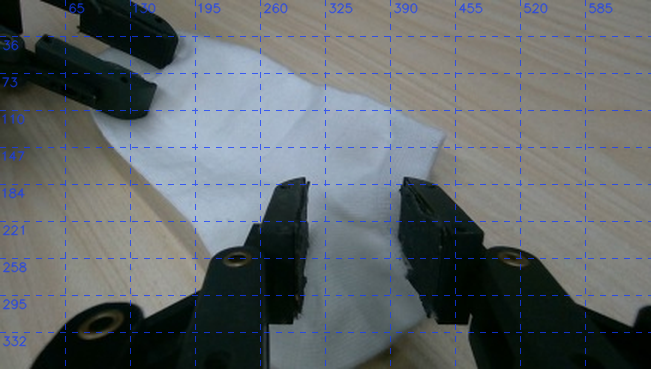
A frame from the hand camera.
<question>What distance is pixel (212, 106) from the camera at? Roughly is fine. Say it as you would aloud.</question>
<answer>one hundred fifty-five millimetres</answer>
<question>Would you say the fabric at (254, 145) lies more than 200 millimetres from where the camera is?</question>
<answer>no</answer>
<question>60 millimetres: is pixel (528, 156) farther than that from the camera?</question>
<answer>yes</answer>
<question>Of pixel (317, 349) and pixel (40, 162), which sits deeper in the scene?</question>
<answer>pixel (40, 162)</answer>
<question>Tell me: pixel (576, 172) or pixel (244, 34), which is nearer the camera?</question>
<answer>pixel (576, 172)</answer>
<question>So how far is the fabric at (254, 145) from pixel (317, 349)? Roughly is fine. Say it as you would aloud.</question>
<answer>seventy-seven millimetres</answer>
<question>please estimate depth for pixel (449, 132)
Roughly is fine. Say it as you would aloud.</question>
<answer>one hundred thirty-nine millimetres</answer>
